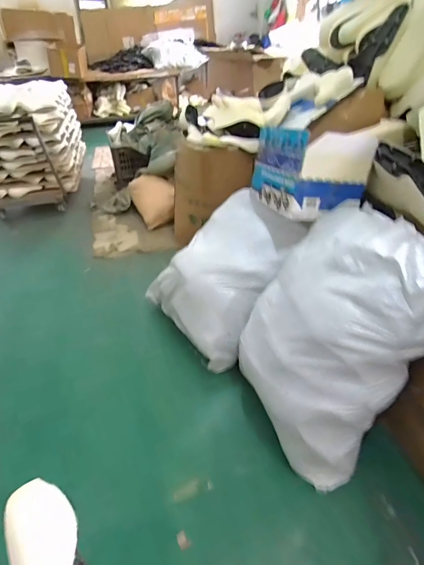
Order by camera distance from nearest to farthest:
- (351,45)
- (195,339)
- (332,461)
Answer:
(332,461) → (195,339) → (351,45)

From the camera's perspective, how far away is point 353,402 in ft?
3.65

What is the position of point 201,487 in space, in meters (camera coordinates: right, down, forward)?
(-0.037, 0.733, 1.214)

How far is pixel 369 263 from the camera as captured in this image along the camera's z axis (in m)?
1.06

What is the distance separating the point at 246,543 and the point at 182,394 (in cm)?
53.0

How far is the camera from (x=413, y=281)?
982 mm

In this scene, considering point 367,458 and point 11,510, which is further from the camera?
point 367,458

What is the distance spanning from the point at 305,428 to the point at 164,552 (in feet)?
2.00

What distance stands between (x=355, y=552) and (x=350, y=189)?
4.215 ft

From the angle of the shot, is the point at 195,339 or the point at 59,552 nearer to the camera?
the point at 59,552

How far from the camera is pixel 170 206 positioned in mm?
2479

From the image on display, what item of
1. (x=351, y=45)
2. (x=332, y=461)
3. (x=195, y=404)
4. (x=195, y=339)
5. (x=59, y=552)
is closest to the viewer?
(x=59, y=552)

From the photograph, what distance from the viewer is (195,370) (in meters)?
1.57

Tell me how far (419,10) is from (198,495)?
218.6 centimetres

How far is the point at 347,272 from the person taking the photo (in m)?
1.09

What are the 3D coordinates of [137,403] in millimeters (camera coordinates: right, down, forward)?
(-288, 469, 1303)

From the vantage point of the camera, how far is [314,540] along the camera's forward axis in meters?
1.13

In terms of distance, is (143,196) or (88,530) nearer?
(88,530)

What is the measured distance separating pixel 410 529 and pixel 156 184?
2.39m

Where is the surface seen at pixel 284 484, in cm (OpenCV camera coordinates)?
(25.4, 71.4, 120.7)

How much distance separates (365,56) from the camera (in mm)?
1634

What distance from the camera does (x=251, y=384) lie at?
1445 mm

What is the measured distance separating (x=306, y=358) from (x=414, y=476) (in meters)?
0.62
